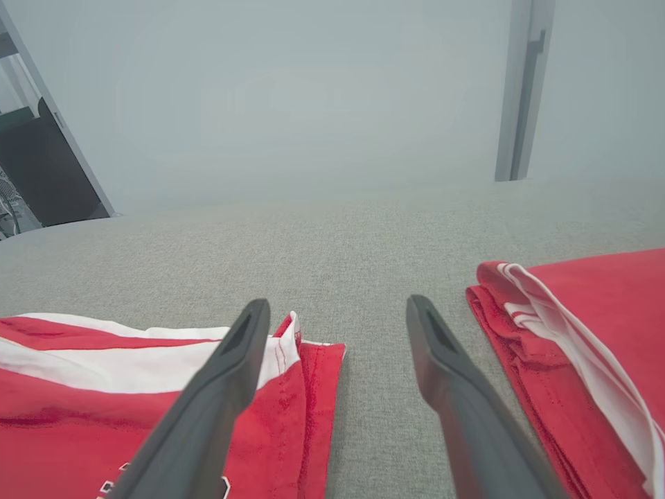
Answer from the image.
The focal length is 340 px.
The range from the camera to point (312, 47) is sixty-seven centimetres.
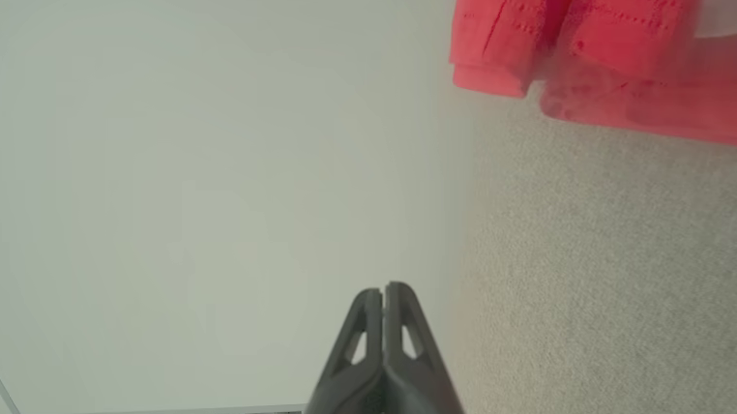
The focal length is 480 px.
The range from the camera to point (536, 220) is twenty-nine centimetres.
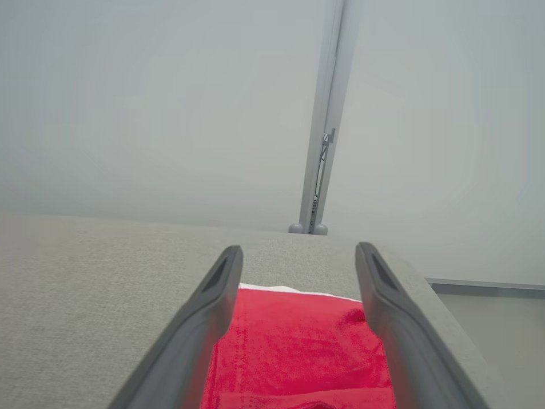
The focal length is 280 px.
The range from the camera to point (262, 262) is thirty-nine centimetres.
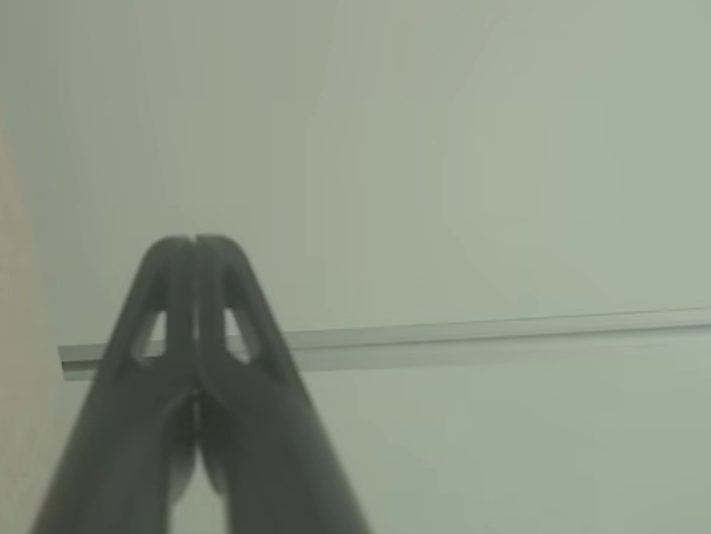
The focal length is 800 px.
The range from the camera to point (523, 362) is one hundred ten centimetres.
